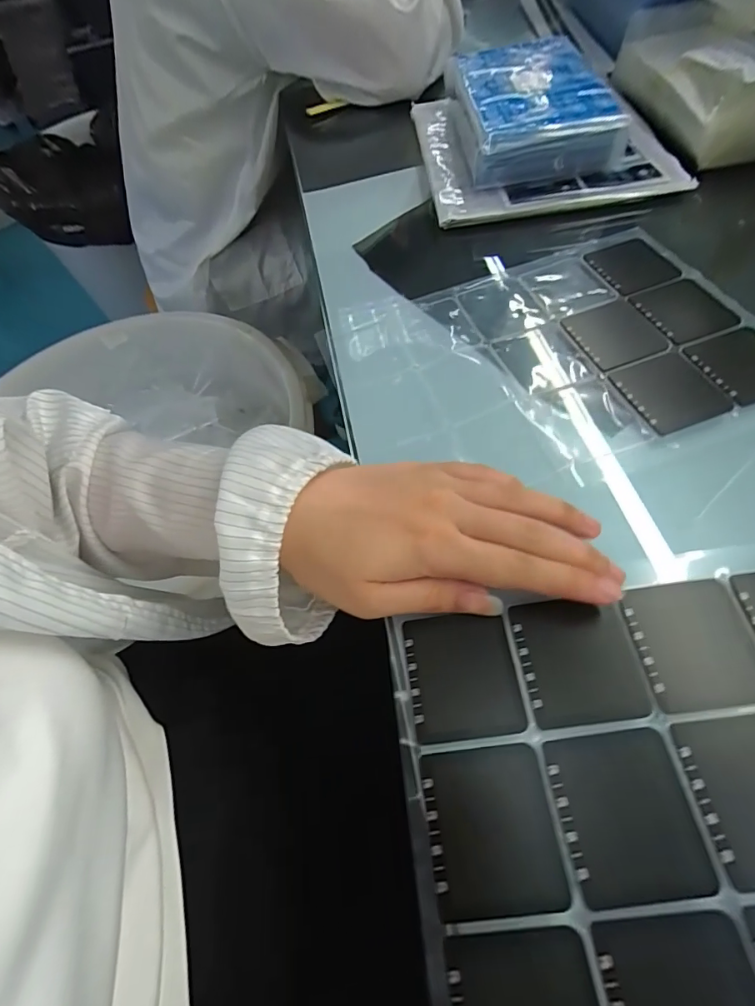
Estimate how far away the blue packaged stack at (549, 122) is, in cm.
44.5
